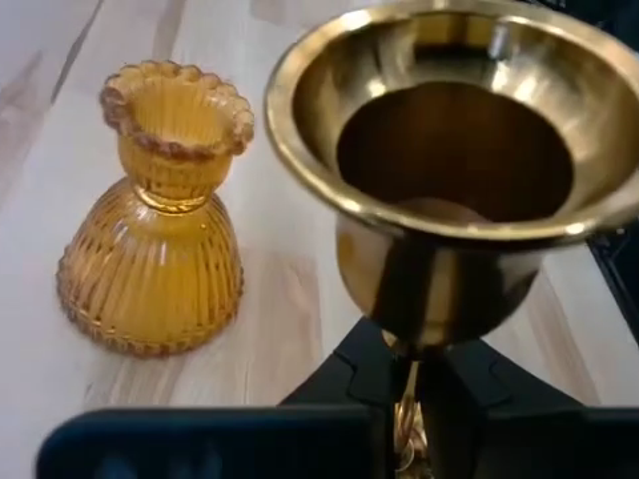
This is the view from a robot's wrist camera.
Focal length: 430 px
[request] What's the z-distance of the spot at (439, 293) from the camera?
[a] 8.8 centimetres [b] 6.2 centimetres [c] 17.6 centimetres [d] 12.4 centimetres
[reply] [b]
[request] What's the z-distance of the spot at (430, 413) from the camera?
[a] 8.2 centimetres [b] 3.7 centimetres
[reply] [a]
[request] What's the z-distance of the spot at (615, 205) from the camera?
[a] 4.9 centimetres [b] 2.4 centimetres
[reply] [a]
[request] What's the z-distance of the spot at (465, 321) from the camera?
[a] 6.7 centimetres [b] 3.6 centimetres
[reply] [a]
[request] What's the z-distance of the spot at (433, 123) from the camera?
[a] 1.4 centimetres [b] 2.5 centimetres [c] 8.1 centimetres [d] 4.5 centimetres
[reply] [c]
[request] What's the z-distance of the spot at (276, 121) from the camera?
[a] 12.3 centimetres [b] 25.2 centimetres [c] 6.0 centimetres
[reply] [c]
